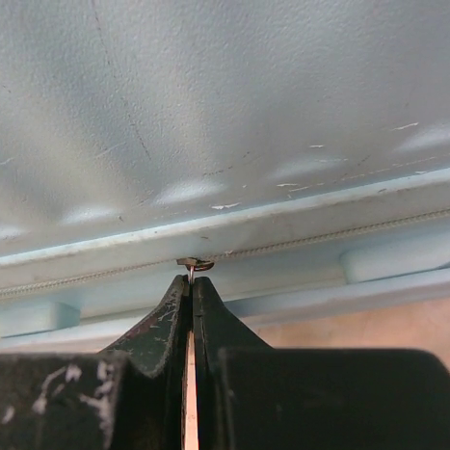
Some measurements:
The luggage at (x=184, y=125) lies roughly 3 inches from the fingertips.
